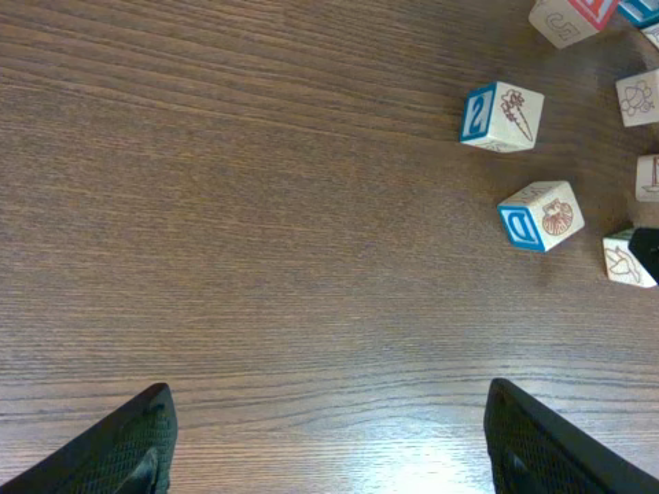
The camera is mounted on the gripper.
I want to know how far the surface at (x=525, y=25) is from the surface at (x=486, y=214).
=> 11.7 cm.
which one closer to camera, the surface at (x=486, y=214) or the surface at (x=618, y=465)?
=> The surface at (x=618, y=465).
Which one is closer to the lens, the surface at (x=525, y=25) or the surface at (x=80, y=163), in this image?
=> The surface at (x=80, y=163).
